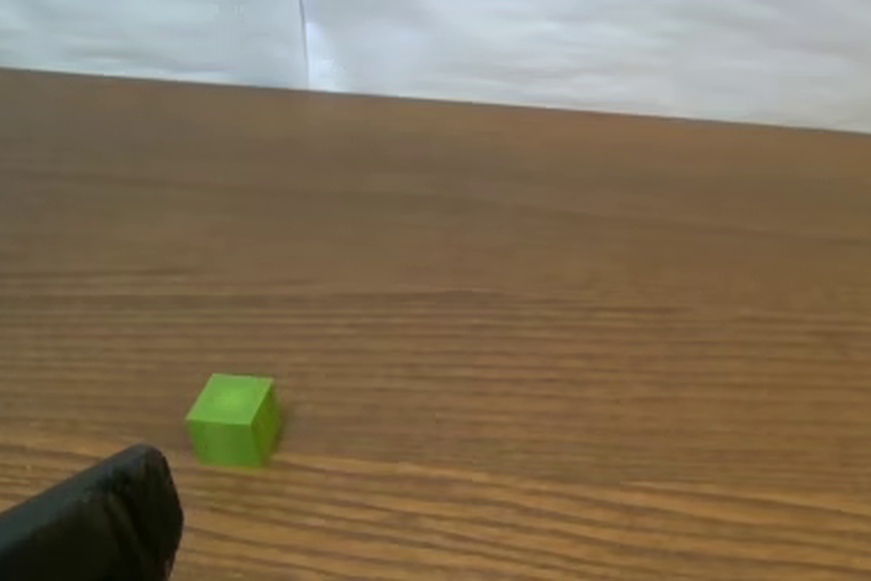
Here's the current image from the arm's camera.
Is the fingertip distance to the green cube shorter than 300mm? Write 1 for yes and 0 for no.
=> 1
